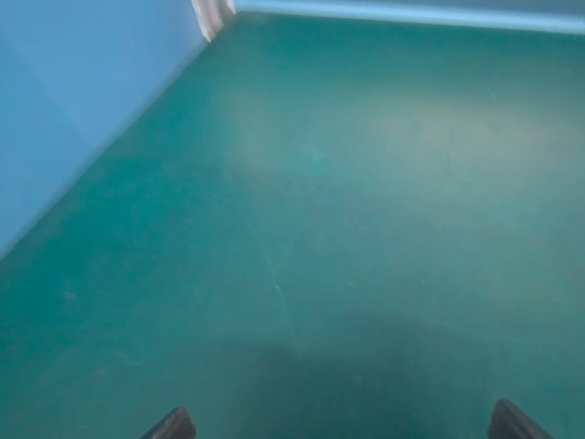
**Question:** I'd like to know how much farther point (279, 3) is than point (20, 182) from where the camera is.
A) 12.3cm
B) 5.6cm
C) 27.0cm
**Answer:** A)

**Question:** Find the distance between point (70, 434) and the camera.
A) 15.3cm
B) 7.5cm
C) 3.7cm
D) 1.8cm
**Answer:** A)

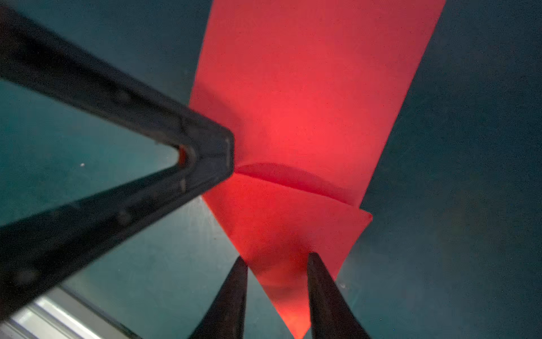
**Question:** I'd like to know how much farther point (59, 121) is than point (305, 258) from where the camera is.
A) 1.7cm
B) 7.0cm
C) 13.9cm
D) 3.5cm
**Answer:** D)

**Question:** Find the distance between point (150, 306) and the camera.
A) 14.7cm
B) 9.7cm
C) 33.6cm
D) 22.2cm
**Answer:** A)

